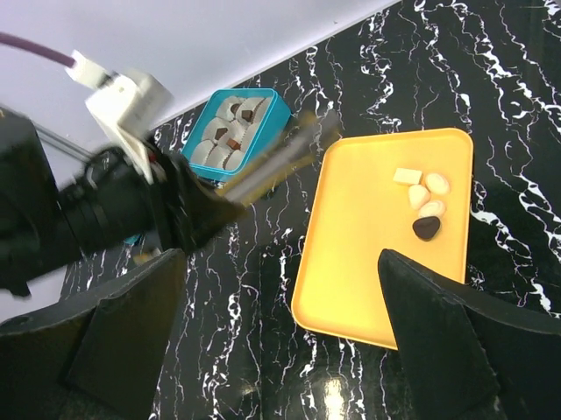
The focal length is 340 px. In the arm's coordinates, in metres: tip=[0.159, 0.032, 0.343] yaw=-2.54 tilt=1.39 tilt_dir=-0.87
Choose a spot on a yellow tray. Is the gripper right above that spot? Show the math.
Yellow tray: at (363, 216)
Where the gripper would land: (426, 343)
Gap right in the image ≈ -0.054 m
Gap up in the image ≈ 0.181 m
Image right, in the arm's axes = (cos(yaw), sin(yaw)) = (cos(-2.54), sin(-2.54)) = (-0.824, -0.566)
Image up, in the arm's axes = (-sin(yaw), cos(yaw)) = (0.566, -0.824)
Move = gap right × image right + gap up × image up = -0.054 × (-0.824, -0.566) + 0.181 × (0.566, -0.824) = (0.147, -0.119) m
Target = tip + move = (0.159, 0.032) + (0.147, -0.119) = (0.306, -0.087) m
Length of the move = √(0.147² + (-0.119)²) = 0.189 m
Lined up (within 0.02 m)? 0.189 ≥ 0.02, so no
